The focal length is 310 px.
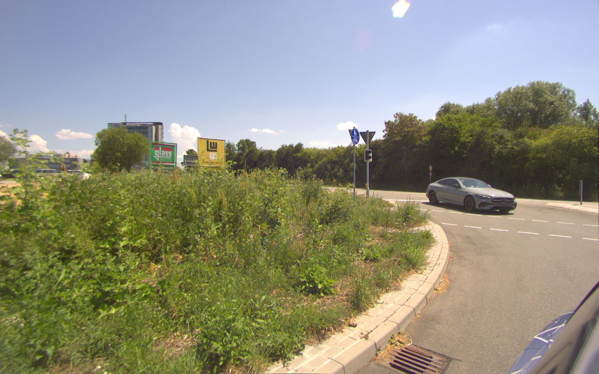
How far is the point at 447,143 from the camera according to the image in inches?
1513

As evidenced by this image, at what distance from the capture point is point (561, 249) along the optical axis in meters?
6.68

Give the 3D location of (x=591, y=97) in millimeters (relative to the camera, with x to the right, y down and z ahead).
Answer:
(38083, -10664, 39837)

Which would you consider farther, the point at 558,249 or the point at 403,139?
the point at 403,139

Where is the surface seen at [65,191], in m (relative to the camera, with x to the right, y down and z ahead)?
(-3.44, 0.12, 4.63)

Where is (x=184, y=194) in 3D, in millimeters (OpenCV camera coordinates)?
(-2028, 186, 5681)

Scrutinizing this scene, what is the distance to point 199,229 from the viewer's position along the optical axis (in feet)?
17.6

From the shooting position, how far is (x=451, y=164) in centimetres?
3874

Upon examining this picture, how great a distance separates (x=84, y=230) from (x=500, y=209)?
1518 centimetres

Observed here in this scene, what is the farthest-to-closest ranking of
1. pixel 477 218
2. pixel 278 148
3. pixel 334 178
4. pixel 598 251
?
pixel 278 148, pixel 334 178, pixel 477 218, pixel 598 251

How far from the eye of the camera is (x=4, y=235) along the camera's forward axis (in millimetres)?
3848

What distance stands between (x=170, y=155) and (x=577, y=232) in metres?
20.9

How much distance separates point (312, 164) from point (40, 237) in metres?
56.2

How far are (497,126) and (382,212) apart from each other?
39755mm

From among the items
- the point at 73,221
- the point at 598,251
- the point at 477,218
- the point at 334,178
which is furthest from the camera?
the point at 334,178

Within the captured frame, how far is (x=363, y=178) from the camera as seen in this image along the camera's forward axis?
159 ft

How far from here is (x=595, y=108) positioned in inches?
1561

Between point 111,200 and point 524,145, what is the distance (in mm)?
39763

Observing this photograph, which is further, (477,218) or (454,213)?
(454,213)

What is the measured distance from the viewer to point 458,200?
14468 millimetres

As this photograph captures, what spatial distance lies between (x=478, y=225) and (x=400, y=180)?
3518 cm

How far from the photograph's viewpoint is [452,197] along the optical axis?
48.7 ft

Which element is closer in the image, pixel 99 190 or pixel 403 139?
pixel 99 190
